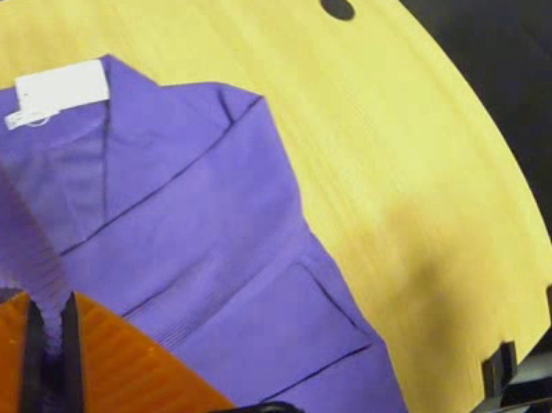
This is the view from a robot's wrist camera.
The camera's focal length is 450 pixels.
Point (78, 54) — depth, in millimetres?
About 392 mm from the camera.
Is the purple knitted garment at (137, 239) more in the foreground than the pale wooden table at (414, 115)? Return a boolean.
true
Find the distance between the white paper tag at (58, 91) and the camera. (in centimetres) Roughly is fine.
Depth: 36 cm.
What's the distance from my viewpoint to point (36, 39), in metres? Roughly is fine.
I'd say 0.38 m.
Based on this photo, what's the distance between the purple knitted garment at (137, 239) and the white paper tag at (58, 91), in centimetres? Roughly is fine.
Just about 18 cm.
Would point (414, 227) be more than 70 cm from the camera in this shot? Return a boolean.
false
